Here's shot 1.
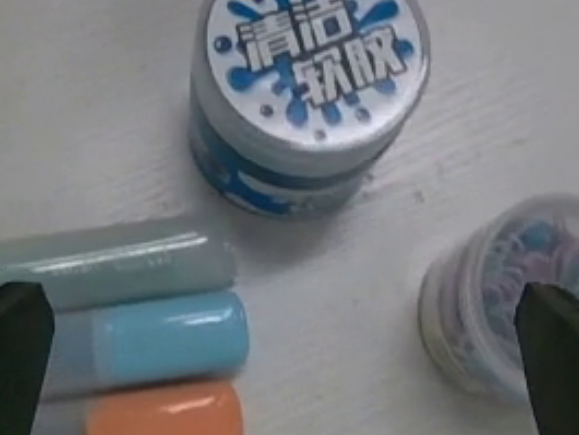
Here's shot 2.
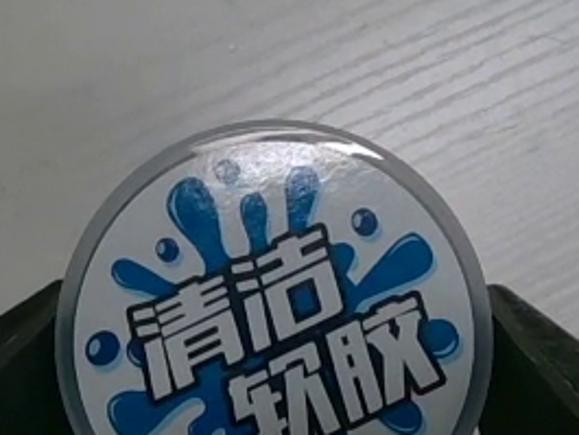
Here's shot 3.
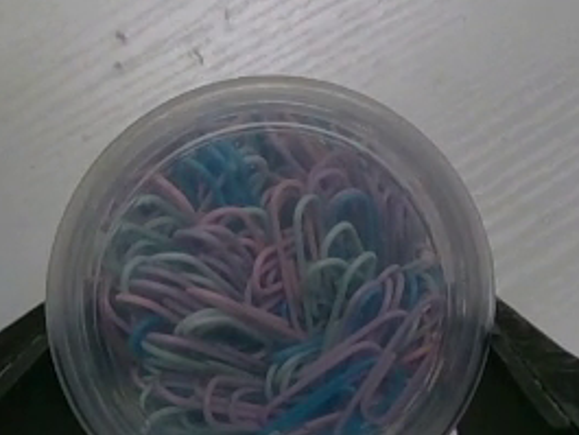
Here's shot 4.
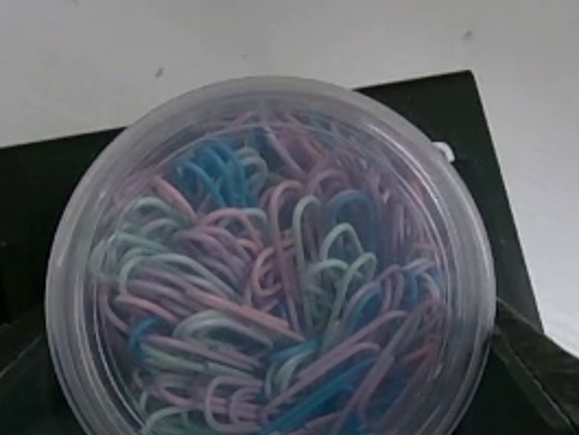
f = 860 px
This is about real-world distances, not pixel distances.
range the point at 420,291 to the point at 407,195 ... 15mm
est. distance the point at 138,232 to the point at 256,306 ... 20mm
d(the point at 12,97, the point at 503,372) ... 232mm
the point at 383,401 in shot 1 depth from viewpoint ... 277mm
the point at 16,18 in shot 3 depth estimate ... 204mm
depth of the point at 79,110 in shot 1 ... 286mm
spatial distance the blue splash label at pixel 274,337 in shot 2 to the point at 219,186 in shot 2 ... 23mm
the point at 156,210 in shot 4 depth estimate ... 125mm
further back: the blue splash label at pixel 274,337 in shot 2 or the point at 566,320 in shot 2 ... the point at 566,320 in shot 2
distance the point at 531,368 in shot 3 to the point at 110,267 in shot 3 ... 60mm
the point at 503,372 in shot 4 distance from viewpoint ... 104mm
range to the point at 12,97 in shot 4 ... 293mm
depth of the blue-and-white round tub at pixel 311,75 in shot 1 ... 224mm
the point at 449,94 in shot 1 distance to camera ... 305mm
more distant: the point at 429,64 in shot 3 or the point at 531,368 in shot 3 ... the point at 429,64 in shot 3
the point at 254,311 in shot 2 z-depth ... 123mm
